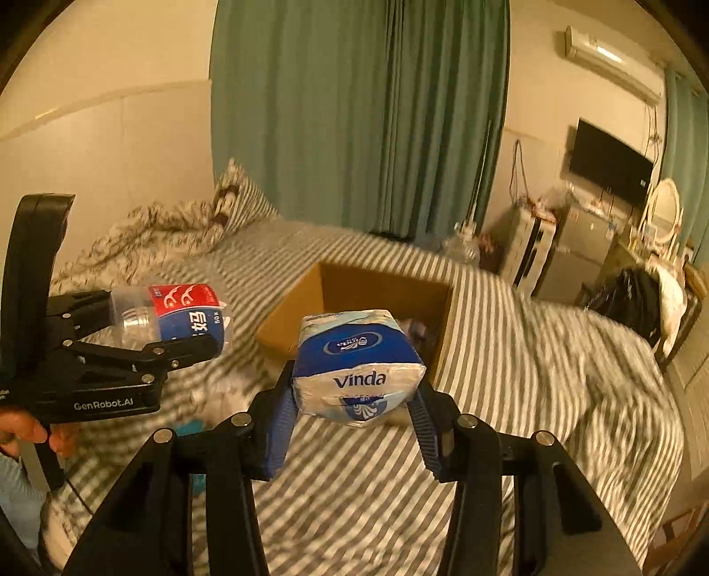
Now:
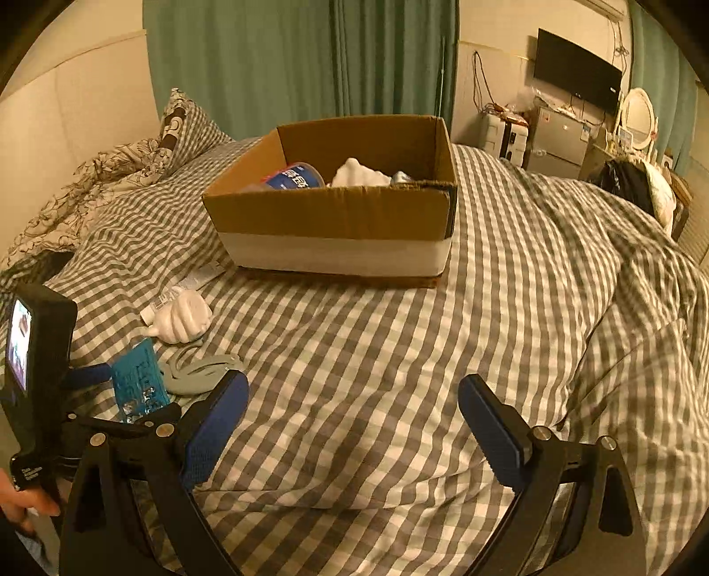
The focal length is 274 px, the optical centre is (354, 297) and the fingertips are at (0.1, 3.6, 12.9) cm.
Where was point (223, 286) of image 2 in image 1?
[259, 390]
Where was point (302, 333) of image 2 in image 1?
[314, 446]
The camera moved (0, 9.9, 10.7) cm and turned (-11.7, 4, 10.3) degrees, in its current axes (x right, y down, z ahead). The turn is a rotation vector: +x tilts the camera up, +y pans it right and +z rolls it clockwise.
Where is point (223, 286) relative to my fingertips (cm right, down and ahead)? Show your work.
In image 1: (259, 390)
Lens distortion: too large to triangulate
Depth ≈ 28.3 cm
Right of the camera ≈ -14.7 cm
Down from the camera ≈ -1.2 cm
Offset = (right, down, depth) - fingertips = (-14.7, -1.2, 28.3) - (0.1, 3.6, 12.9) = (-14.8, -4.8, 15.4) cm
If I closed now, would that point be between the fingertips? no
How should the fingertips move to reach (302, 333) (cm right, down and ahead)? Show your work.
In image 1: (314, 446)
Lens distortion: too large to triangulate
Depth ≈ 22.4 cm
Right of the camera = (x - centre x) * depth / focal length = (302 - 354) * 22.4 / 274 = -4.3 cm
Down from the camera = (y - centre y) * depth / focal length = (333 - 297) * 22.4 / 274 = 2.9 cm
Offset = (right, down, depth) - fingertips = (-4.3, 2.9, 22.4) - (0.1, 3.6, 12.9) = (-4.4, -0.7, 9.5) cm
If I closed now, would that point be between the fingertips? no
